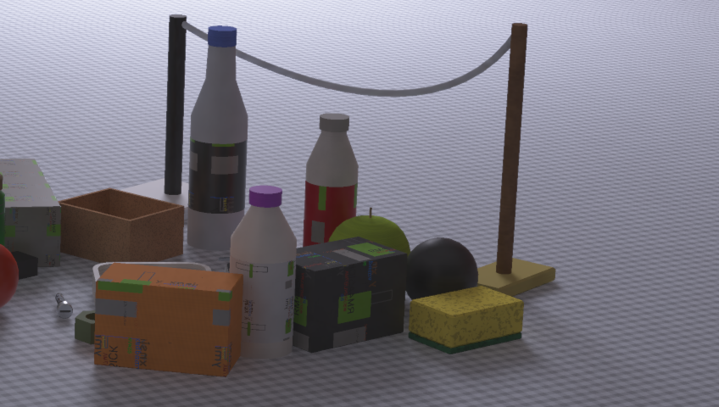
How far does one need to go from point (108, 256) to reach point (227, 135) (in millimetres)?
178

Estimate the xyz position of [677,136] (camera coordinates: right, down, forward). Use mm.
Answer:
(414, -87, 3211)

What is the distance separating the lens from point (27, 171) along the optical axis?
2.613 meters

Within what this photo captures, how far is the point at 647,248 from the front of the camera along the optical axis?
267.7 centimetres

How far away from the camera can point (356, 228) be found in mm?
2427

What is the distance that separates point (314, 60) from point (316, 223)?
1.119 m

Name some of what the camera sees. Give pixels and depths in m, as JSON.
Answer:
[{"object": "bin", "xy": [120, 227], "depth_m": 2.495}]

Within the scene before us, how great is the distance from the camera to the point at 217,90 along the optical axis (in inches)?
100.53

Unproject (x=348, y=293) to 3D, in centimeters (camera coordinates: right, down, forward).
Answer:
(-1.0, 8.4, 228.3)

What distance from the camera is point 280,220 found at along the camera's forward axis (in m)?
2.232

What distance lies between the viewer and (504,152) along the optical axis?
246.9 centimetres

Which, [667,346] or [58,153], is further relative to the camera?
[58,153]

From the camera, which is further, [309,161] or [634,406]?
[309,161]

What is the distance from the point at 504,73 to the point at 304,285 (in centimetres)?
134.7

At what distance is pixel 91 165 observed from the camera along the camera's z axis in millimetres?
2913

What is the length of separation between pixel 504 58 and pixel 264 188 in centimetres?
146.7

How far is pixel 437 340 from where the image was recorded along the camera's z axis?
229.4 centimetres
